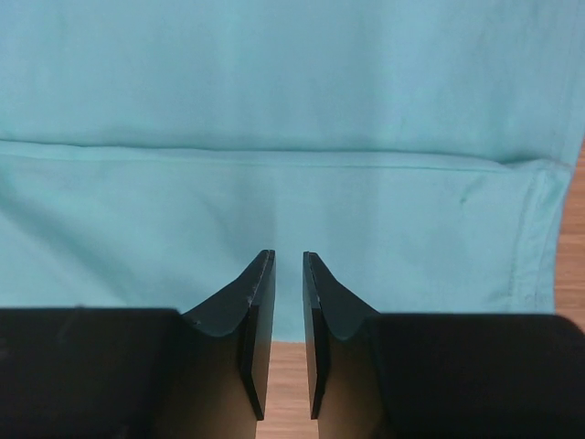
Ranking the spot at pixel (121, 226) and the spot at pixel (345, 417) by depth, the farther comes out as the spot at pixel (121, 226).
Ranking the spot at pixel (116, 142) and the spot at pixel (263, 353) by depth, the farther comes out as the spot at pixel (116, 142).
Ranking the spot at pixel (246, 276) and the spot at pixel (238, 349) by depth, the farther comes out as the spot at pixel (246, 276).
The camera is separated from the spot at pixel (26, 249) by 21 cm.
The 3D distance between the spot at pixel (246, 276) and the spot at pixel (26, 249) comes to 17 cm.
